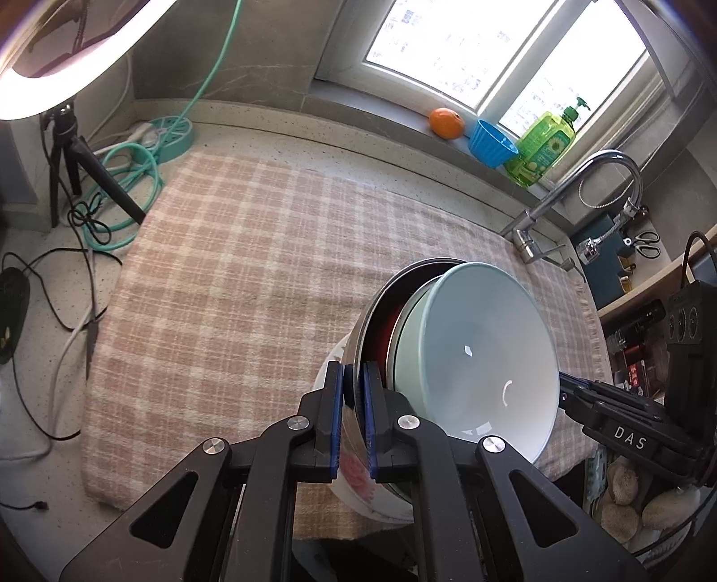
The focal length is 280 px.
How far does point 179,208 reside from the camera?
261 mm

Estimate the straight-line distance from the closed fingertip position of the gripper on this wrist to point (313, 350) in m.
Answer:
0.129

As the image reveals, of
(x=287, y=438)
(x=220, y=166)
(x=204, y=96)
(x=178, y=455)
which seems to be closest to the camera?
(x=287, y=438)

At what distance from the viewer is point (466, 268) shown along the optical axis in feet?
0.412

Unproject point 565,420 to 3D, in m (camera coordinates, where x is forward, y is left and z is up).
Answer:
(0.341, -0.371, -0.215)

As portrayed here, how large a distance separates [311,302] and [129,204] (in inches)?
9.86

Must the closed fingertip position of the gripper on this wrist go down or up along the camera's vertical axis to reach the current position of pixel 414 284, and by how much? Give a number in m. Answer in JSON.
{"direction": "up", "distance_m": 0.042}

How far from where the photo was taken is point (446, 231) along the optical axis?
40.8 cm

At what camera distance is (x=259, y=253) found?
27.6 cm

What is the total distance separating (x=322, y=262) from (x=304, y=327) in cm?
7.7

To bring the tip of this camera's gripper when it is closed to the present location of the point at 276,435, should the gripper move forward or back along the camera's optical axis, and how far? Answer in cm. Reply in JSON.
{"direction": "back", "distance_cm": 5.9}

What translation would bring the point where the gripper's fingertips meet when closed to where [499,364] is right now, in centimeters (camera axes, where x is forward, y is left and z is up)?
(0.9, -8.4, -0.4)

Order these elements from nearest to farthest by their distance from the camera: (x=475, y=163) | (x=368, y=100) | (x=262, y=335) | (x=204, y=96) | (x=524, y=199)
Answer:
(x=262, y=335) → (x=204, y=96) → (x=368, y=100) → (x=475, y=163) → (x=524, y=199)

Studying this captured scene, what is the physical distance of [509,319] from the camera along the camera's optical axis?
0.470ft

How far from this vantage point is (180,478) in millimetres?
50

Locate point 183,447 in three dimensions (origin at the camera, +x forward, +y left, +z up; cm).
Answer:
(17.2, 14.1, -12.5)

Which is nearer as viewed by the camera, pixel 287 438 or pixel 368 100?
pixel 287 438

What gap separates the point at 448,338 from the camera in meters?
0.132

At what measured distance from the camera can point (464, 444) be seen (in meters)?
0.072

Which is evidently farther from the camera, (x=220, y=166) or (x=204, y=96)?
(x=204, y=96)

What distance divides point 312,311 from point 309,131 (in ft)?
1.181

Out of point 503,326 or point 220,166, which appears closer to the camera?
point 503,326

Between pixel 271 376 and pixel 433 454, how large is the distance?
19.2 cm

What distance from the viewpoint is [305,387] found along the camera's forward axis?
0.771 feet

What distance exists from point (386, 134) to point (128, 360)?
1.730 feet

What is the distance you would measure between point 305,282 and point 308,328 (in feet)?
0.158

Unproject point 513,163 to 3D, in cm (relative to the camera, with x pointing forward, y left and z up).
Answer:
(51.7, -38.0, 32.0)
